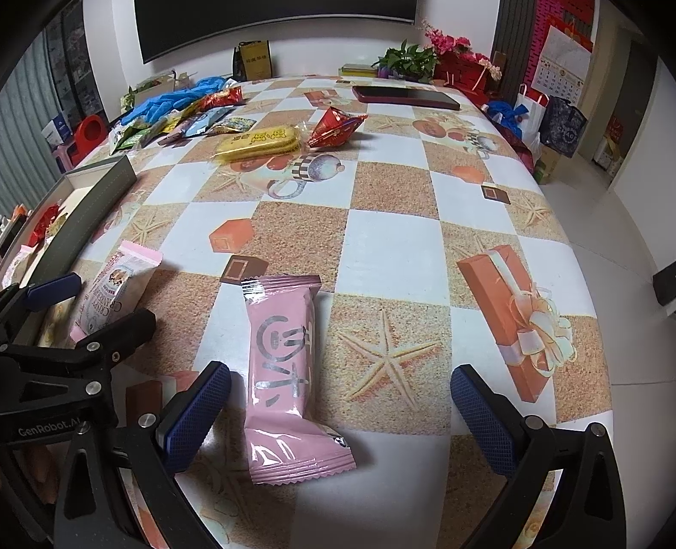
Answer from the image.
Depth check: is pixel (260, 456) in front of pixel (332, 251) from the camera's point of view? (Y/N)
Y
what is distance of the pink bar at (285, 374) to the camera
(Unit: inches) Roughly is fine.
4 inches
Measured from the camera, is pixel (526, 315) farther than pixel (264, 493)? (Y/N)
Y
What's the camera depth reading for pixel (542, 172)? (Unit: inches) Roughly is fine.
46 inches
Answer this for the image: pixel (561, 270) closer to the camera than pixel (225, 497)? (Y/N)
N
